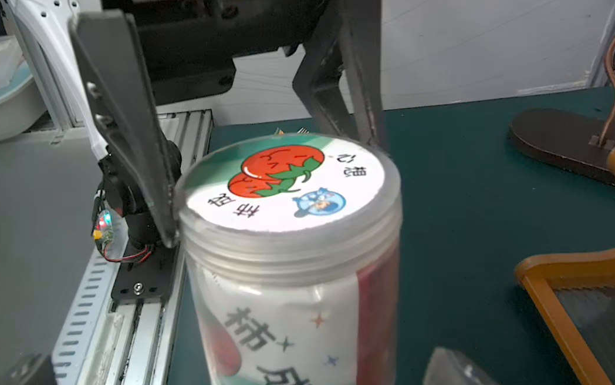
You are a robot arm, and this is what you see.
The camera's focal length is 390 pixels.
1. how far away is the spot at pixel 428,114 from the spot at pixel 85,285
[A] 0.980 meters
[B] 0.266 meters
[C] 0.635 meters
[D] 0.411 meters
[C] 0.635 meters
2. Along the camera's depth axis, how much farther is the spot at pixel 240,163 than the spot at pixel 221,221?
[A] 0.031 meters
[B] 0.008 meters
[C] 0.016 meters
[A] 0.031 meters
3. How much distance separates the camera from the spot at pixel 428,114?
[A] 1.387 meters
[B] 2.473 meters
[C] 0.777 meters
[C] 0.777 meters
4. From the camera's point of view, which is nearer: the spot at pixel 176,210 or the spot at pixel 85,285?
[A] the spot at pixel 85,285
[B] the spot at pixel 176,210
[B] the spot at pixel 176,210
5. How far away does the spot at pixel 200,275 sit from the point where this was shot?
[A] 0.208 meters
[B] 0.127 meters
[B] 0.127 meters
6. What's the distance to the spot at pixel 267,213 from the camera position?
[A] 0.030 meters
[B] 0.123 meters
[C] 0.077 meters
[D] 0.048 meters
[B] 0.123 meters
